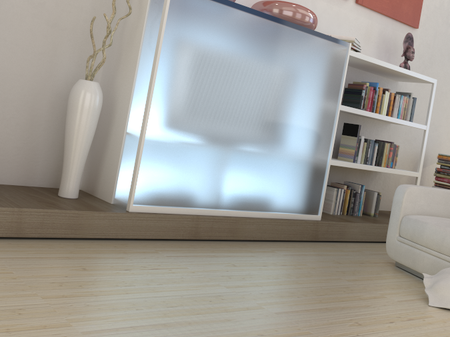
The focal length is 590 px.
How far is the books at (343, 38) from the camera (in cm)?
517.2
